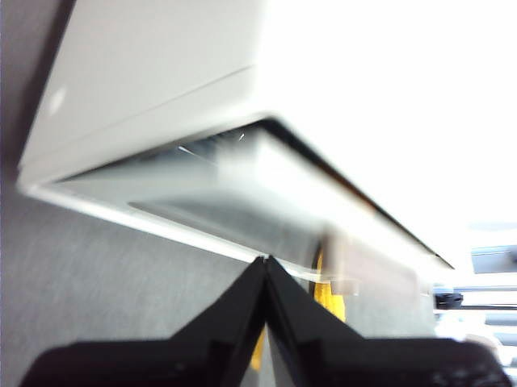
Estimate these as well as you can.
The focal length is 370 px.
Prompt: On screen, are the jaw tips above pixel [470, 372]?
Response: Yes.

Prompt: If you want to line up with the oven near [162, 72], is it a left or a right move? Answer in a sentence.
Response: The side of the gripper that the oven near [162, 72] is on is the left.

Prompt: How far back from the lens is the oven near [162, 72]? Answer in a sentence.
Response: Measured from the camera, the oven near [162, 72] is 0.15 meters away.

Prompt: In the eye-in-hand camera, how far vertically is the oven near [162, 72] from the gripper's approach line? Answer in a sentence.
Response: The TCP, moving up or down in the tool frame to center on the oven near [162, 72], needs to go 0.06 meters up.

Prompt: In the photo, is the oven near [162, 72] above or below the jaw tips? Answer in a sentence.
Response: In the photo, the oven near [162, 72] is above the jaw tips.

